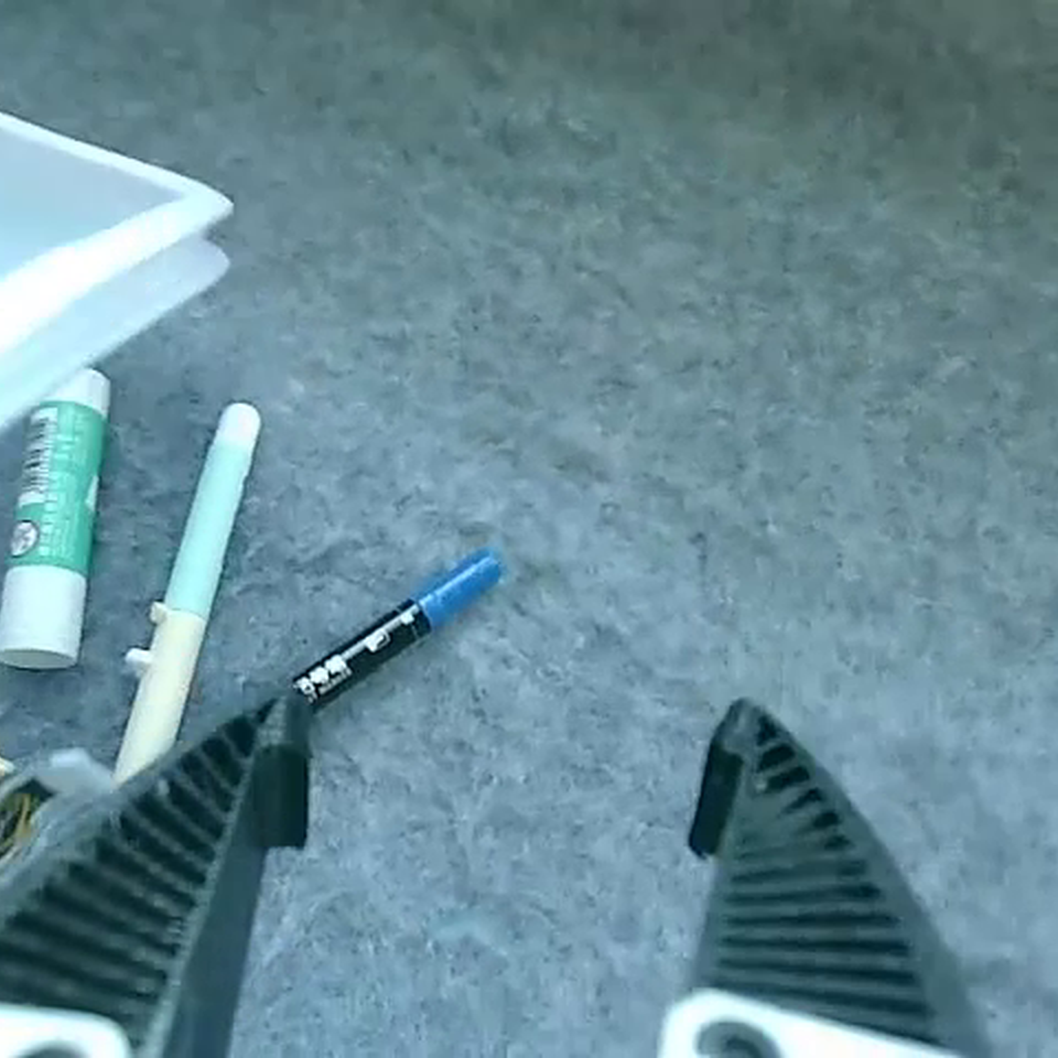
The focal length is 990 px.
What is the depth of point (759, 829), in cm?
10.1
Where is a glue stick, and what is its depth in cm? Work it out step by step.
Location: (56, 508)
Edge pixels: (17, 514), (93, 523)
Size in pixels = √((93 - 17)² + (523 - 514)²) = 77 px
Actual size ≈ 1.9 cm
Distance from the camera = focal length · actual size / size in pixels = 990 · 1.9 / 77 = 24.4 cm
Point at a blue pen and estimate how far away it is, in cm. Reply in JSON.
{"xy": [344, 666], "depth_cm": 23.9}
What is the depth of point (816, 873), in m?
0.09
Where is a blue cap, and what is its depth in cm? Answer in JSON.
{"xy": [472, 578], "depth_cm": 25.4}
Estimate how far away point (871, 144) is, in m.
0.33
